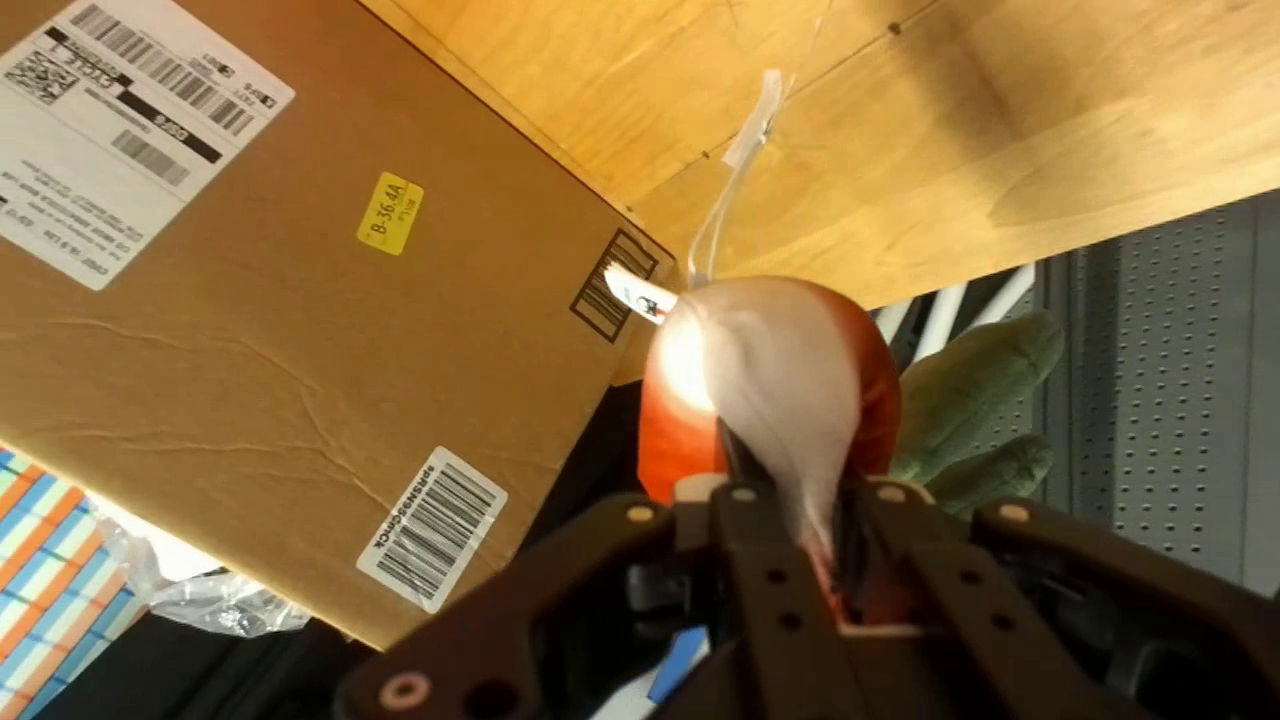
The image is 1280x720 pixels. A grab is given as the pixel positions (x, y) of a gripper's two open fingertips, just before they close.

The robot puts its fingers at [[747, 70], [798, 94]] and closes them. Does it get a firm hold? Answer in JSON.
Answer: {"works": false, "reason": "off_balance"}

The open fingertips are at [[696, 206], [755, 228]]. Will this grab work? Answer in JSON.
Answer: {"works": false, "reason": "off_balance"}

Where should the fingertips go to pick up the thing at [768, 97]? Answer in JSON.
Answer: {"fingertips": [[716, 136], [771, 164]]}

